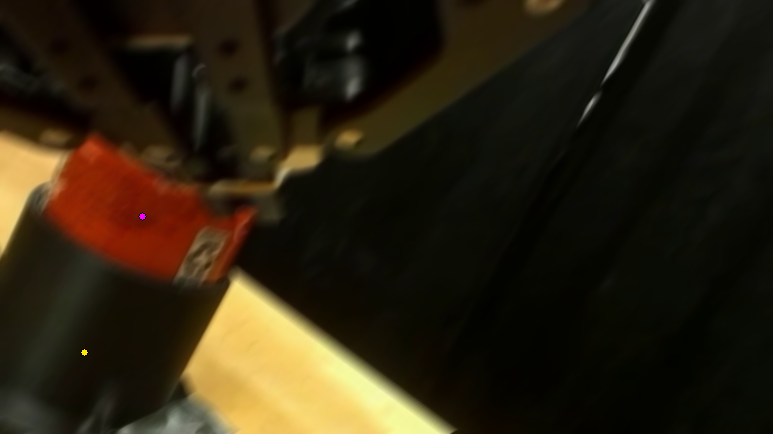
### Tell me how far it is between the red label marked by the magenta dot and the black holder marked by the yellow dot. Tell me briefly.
Just about 5.2 cm.

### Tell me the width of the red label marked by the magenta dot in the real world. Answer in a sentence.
I'd say 3.2 cm.

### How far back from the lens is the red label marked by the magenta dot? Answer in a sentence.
I'd say 19.5 cm.

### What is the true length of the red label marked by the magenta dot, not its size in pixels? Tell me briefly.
6.4 cm, roughly.

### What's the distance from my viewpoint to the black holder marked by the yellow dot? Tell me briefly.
Maybe 20.6 cm.

